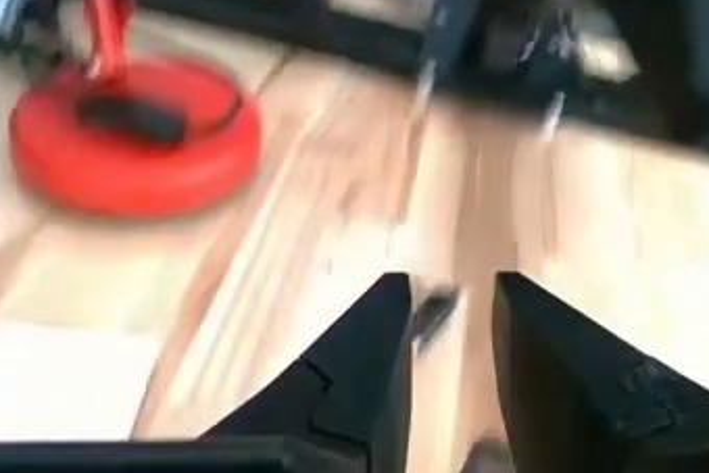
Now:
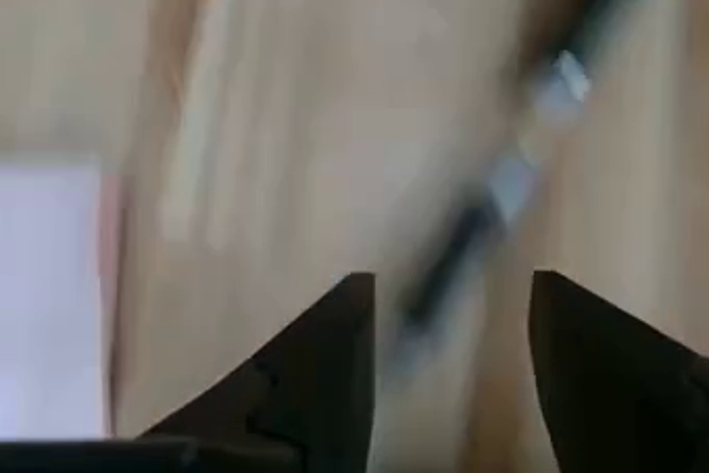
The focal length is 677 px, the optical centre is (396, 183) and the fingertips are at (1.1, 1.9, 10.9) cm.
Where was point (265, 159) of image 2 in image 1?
[238, 366]
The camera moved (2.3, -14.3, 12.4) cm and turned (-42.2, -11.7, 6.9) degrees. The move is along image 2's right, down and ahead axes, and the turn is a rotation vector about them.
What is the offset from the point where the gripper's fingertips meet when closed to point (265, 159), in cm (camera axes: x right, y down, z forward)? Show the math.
Match in image 1: (238, 366)
Lens distortion: small
Without the rotation = (238, 366) rotated by (42.2, 11.7, -6.9) degrees = (370, -151)
Disparity in y = -151 - 159 = -310 px
Pixels from centre = -151 - 183 = -334 px
Depth = (focal length · move down - pixels from centre · move ahead) / disparity = (677 · (-14.3) - (-334) · 12.4) / (-310) = (-9681.1 - (-4141.6)) / (-310) = -5539.5 / (-310) = 17.9 cm
Right of the camera = (x - centre x) · depth / focal length = (265 - 396) · 17.9 / 677 = -3.5 cm
Down from the camera = (y - centre y) · depth / focal length = (159 - 183) · 17.9 / 677 = -0.6 cm
From the fingertips = (right, down, depth) - fingertips = (-3.5, -0.6, 17.9) - (1.1, 1.9, 10.9) = (-4.6, -2.5, 7.0) cm
Would closing now pinch that exact spot? no
